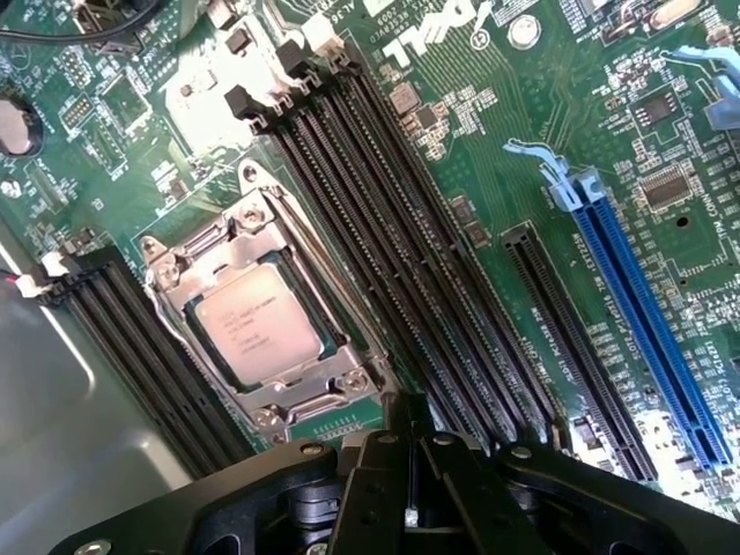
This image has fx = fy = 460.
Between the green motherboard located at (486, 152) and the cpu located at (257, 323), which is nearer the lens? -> the green motherboard
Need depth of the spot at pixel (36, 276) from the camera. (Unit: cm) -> about 17.8cm
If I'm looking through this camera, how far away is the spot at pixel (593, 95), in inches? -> about 4.7in
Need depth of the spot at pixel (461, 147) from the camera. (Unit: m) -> about 0.134m
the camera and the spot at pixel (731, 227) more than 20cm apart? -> no
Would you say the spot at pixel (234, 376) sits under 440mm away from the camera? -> yes
